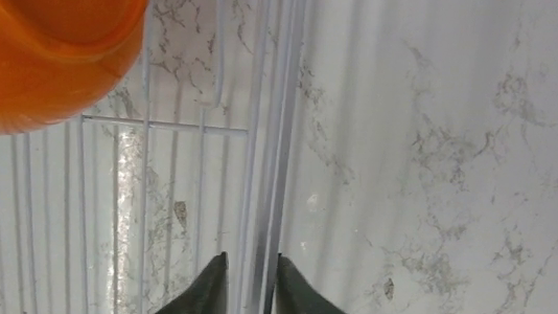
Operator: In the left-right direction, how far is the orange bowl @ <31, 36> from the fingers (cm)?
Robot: left: 5.9
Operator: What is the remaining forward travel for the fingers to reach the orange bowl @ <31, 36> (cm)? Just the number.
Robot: 2.7
